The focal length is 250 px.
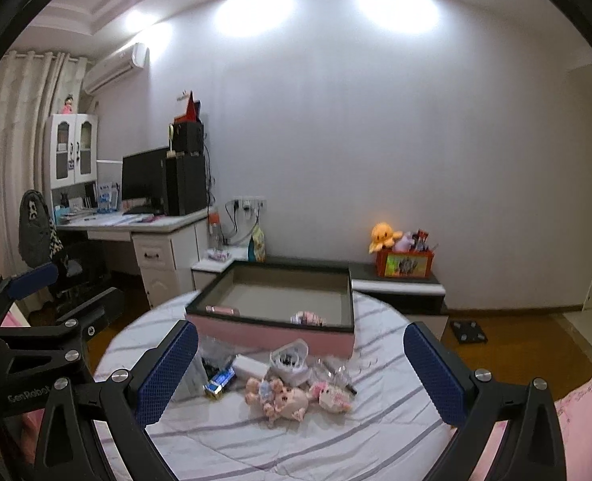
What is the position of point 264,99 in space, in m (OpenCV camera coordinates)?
(-0.199, -0.885, 1.365)

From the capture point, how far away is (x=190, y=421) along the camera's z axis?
20.9 cm

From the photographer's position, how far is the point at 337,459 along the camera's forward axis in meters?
0.173

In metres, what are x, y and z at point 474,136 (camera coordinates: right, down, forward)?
(1.132, -0.683, 1.170)

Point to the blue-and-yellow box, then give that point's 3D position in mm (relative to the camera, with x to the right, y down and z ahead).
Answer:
[220, 381], at (-98, 179, 270)

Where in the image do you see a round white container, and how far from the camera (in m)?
(290, 360), 0.306 m

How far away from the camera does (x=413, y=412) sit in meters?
0.219

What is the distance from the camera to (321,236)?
5.023 ft

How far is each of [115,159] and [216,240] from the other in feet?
4.343

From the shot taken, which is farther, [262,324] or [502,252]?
[502,252]

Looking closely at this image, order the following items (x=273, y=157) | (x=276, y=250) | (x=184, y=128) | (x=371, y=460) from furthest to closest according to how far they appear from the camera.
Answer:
(x=276, y=250), (x=273, y=157), (x=184, y=128), (x=371, y=460)

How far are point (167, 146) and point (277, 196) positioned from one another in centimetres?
84.4

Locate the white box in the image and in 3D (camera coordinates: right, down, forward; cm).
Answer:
(251, 367), at (-5.7, 15.7, 27.6)

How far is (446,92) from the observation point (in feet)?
3.725

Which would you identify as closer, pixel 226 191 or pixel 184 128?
pixel 184 128

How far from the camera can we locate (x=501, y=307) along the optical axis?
1.400 metres

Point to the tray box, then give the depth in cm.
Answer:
[272, 332], 34.2 cm

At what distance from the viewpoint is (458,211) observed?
1.319m

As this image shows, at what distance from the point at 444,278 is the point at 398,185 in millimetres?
714

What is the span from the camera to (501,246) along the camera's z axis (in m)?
1.298

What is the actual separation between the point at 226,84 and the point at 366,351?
1.697m

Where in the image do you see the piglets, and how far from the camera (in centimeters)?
(280, 398), 23.4 centimeters
